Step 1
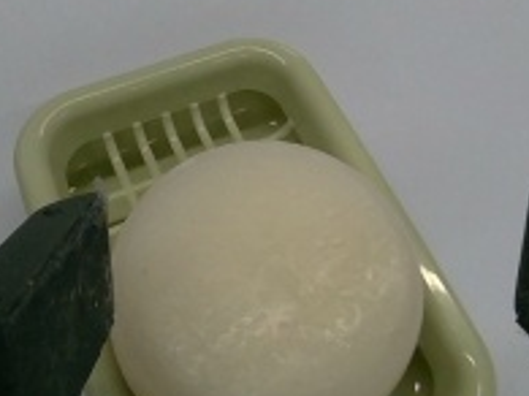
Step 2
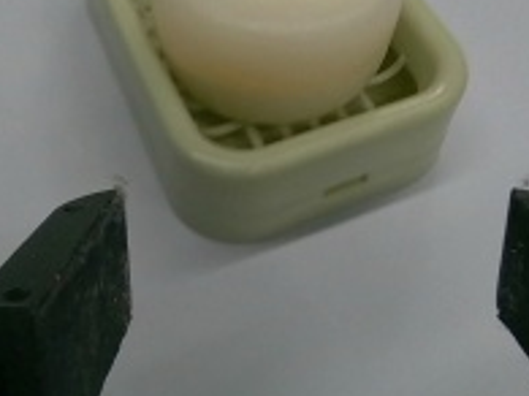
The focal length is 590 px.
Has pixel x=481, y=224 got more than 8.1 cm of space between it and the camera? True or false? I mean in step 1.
true
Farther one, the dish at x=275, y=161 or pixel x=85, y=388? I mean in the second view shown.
The dish at x=275, y=161 is deeper.
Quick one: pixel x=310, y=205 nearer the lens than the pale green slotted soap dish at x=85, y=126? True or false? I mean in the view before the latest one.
true
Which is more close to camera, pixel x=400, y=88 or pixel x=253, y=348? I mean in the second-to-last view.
That's pixel x=253, y=348.
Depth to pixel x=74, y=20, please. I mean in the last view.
20.3 cm or so.
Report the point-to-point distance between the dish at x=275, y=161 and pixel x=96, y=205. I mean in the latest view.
roughly 5.6 cm
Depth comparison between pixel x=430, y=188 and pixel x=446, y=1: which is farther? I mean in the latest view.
It's pixel x=446, y=1.
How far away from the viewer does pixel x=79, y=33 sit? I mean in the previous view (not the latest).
Maybe 20.5 cm.
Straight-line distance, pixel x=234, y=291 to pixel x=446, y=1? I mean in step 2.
Close to 13.9 cm.
